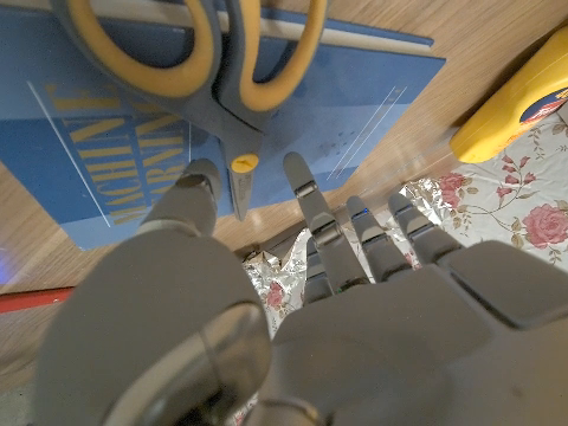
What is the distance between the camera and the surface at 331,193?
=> Close to 15.6in.
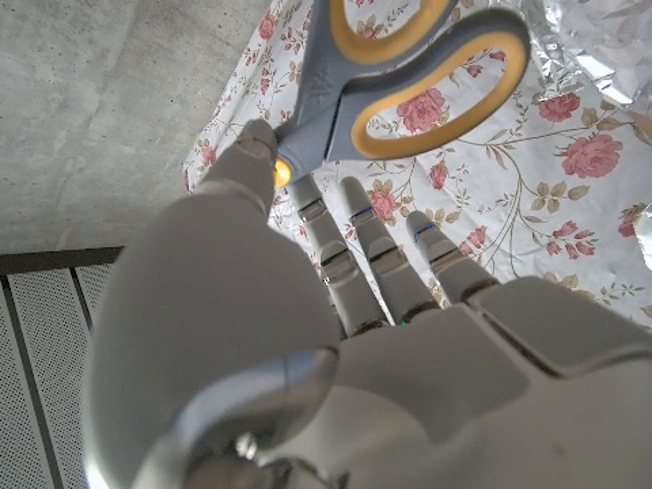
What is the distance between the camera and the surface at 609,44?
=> Close to 10.6in.
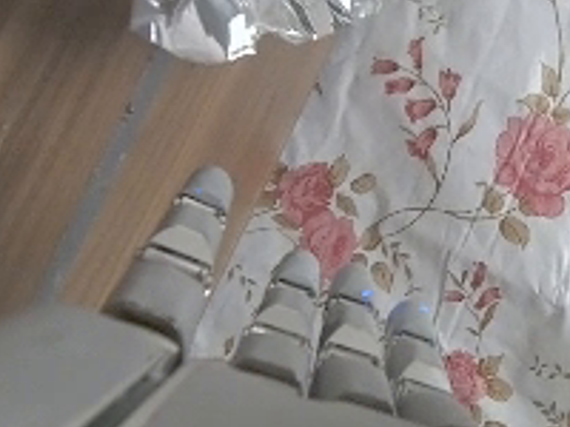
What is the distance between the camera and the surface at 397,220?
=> Close to 21.4in.
